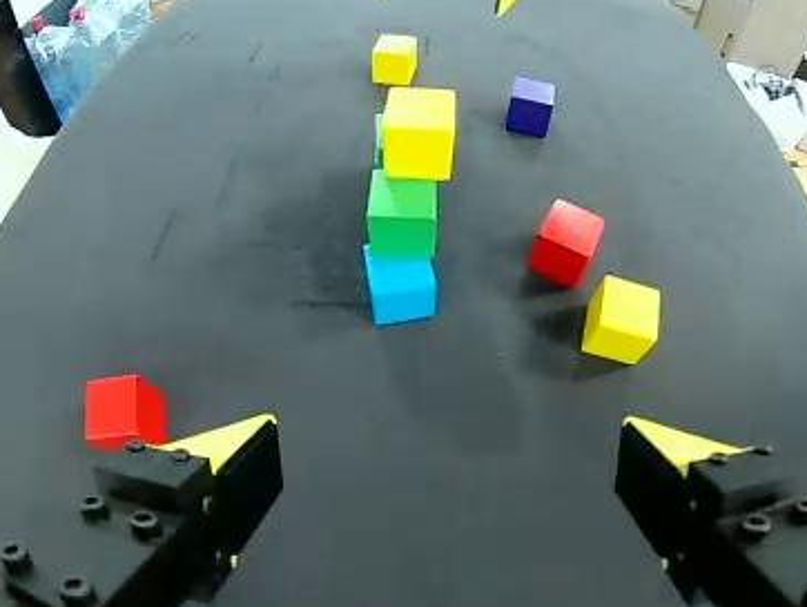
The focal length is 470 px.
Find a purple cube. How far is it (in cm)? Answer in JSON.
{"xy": [531, 97], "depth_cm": 31.0}
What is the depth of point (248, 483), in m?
0.085
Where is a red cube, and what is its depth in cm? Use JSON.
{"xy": [567, 242], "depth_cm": 23.6}
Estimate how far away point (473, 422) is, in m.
0.207
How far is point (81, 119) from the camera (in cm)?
32.9
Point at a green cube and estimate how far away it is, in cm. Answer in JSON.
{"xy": [397, 204], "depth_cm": 20.4}
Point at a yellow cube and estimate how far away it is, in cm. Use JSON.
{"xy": [627, 311], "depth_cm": 21.4}
